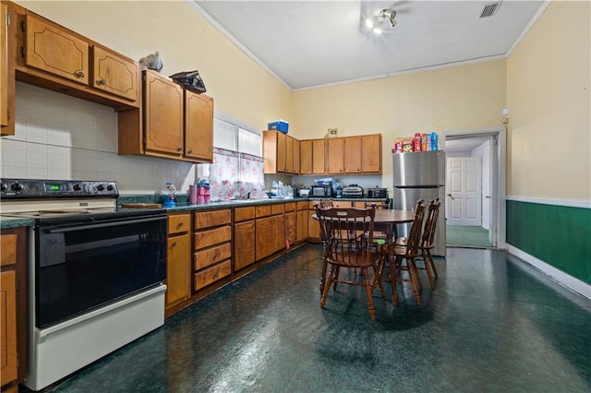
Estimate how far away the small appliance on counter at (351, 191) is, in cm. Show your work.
Edges: (341, 191), (364, 191)
Physical size ≈ 42.9 cm
Size in pixels = 364 - 341 = 23 px
Focal length ≈ 270 px
Distance from the camera = focal length · physical size / size in pixels = 270 · 42.9 / 23 = 503.6 cm
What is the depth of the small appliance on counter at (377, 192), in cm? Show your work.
Edges: (367, 192), (387, 192)
Physical size ≈ 38.0 cm
Size in pixels = 387 - 367 = 20 px
Distance from the camera = focal length · physical size / size in pixels = 270 · 38.0 / 20 = 513.0 cm
